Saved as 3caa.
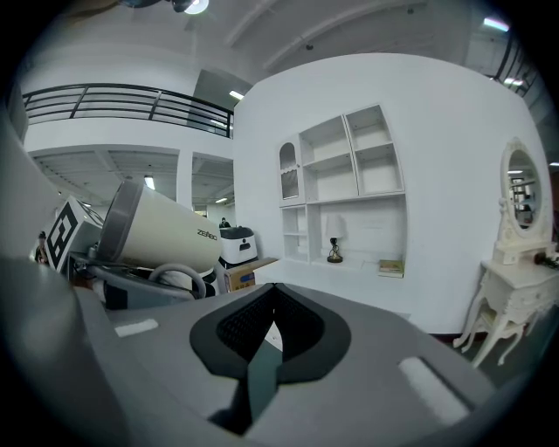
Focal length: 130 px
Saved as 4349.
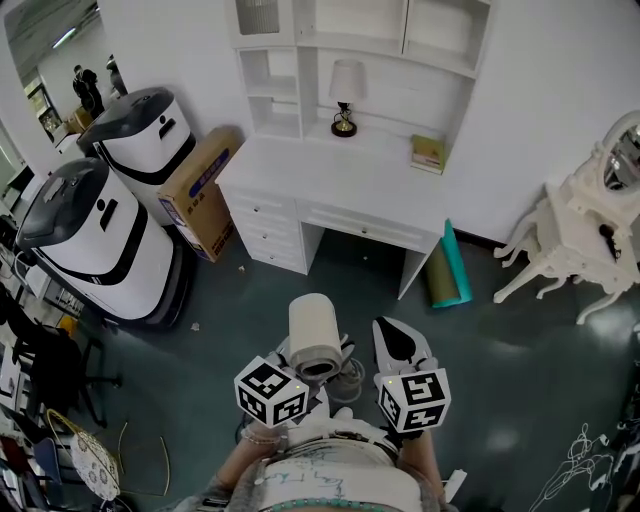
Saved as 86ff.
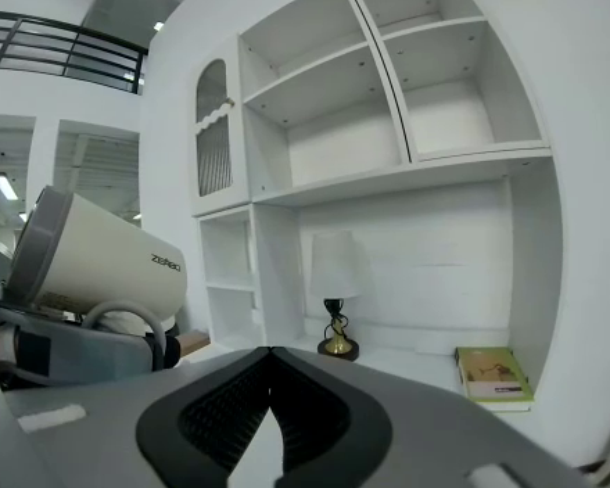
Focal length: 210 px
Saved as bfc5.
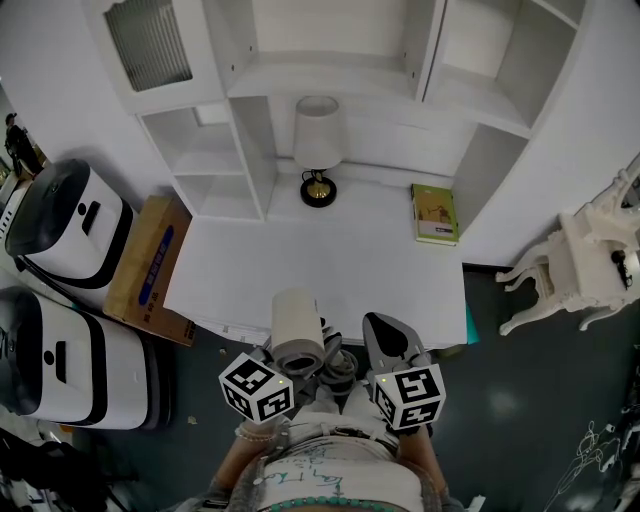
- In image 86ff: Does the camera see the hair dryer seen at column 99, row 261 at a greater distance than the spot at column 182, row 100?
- no
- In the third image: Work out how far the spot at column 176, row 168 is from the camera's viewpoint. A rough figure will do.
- I'd estimate 120 centimeters.
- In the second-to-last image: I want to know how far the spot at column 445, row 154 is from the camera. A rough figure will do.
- Depth: 35 centimeters.
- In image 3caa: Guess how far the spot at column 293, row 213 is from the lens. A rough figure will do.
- Around 137 centimeters.
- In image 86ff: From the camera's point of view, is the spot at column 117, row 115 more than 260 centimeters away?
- no
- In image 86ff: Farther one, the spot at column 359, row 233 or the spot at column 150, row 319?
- The spot at column 359, row 233, it's more distant.
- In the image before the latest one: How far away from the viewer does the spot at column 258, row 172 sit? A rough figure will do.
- Maybe 61 centimeters.
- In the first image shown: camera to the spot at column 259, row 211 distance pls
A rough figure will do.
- I'd estimate 186 centimeters.
